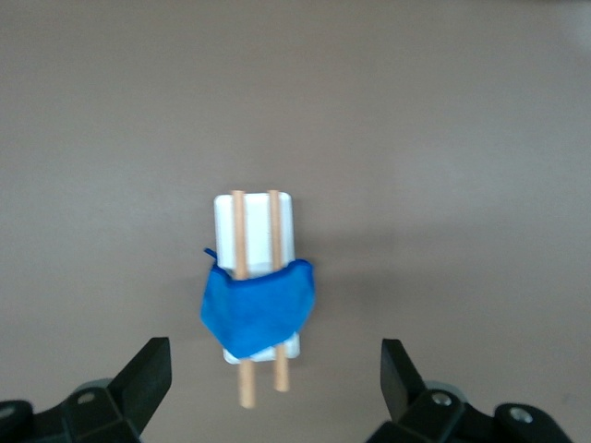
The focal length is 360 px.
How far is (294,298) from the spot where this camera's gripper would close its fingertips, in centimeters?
26.7

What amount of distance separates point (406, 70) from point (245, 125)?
262mm

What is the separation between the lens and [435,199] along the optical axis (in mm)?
556

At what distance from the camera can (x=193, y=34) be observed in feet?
1.646

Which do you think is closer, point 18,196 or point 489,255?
point 18,196

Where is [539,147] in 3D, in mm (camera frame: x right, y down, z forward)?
(395, -128, 580)

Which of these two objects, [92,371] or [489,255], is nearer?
[92,371]

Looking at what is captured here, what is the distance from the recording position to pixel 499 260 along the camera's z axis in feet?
1.883

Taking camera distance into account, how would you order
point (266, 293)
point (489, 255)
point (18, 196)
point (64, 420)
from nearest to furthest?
point (64, 420)
point (266, 293)
point (18, 196)
point (489, 255)

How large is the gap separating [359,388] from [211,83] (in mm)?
501

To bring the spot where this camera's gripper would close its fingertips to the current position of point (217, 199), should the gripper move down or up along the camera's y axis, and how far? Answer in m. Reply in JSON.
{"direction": "up", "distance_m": 0.098}

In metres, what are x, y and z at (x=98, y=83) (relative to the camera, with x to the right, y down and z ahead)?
(-0.273, -0.194, 0.485)

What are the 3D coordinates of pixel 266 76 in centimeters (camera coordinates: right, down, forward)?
(-4.6, -21.6, 51.7)

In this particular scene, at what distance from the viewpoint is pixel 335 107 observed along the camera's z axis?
0.532 m

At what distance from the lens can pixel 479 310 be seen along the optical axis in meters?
0.570

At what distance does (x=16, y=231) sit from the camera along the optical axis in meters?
0.473

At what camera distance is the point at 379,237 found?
1.787 ft

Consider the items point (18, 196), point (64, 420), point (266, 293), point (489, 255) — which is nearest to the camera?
point (64, 420)

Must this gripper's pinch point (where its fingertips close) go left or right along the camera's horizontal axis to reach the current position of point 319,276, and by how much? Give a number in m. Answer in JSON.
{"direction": "right", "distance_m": 0.042}

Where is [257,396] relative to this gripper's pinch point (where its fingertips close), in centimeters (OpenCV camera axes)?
(-5.0, 18.9, 36.0)

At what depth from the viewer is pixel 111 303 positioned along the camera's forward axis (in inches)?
19.38

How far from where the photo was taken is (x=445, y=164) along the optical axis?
1.830 feet

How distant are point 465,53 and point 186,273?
0.545m

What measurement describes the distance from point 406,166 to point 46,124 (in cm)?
51.2

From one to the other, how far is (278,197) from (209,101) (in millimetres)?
200

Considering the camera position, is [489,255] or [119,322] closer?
[119,322]

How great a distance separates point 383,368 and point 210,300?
355 millimetres
